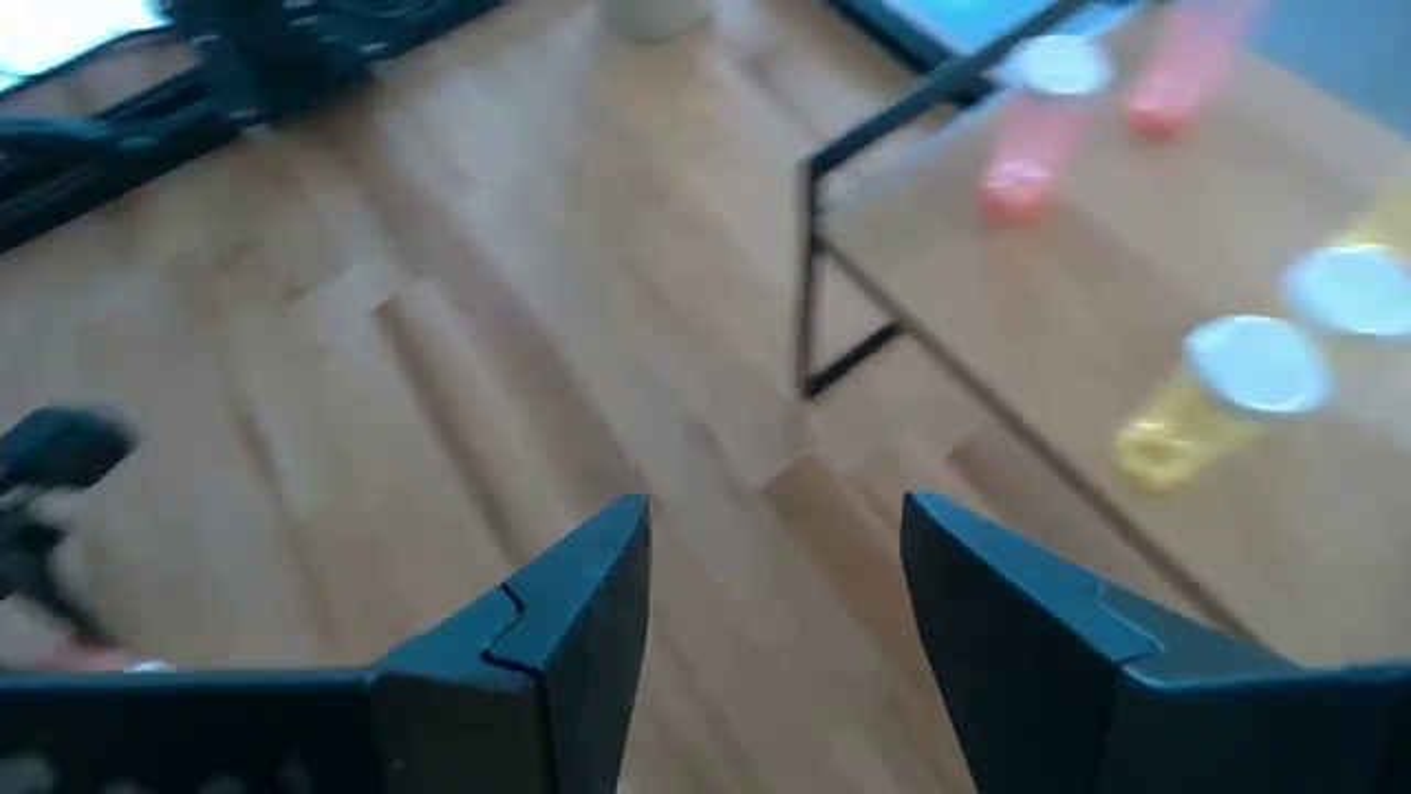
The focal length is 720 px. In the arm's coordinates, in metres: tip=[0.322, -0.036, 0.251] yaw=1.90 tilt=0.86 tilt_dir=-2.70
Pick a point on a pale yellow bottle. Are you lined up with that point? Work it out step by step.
Pale yellow bottle: at (1251, 382)
Where the gripper would land if lowered vertically: (810, 697)
Gap right in the picture ≈ 0.109 m
Gap up in the picture ≈ 0.048 m
Picture right, in the arm's axes = (cos(yaw), sin(yaw)) = (cos(1.90), sin(1.90)) = (-0.323, 0.946)
Picture up, in the arm's axes = (-sin(yaw), cos(yaw)) = (-0.946, -0.323)
Move = gap right × picture right + gap up × picture up = 0.109 × (-0.323, 0.946) + 0.048 × (-0.946, -0.323) = (-0.081, 0.088) m
New position = tip + move = (0.322, -0.036) + (-0.081, 0.088) = (0.241, 0.052) m
Distance to move = √((-0.081)² + 0.088²) = 0.120 m
Lined up (within 0.02 m)? 0.120 ≥ 0.02, so no
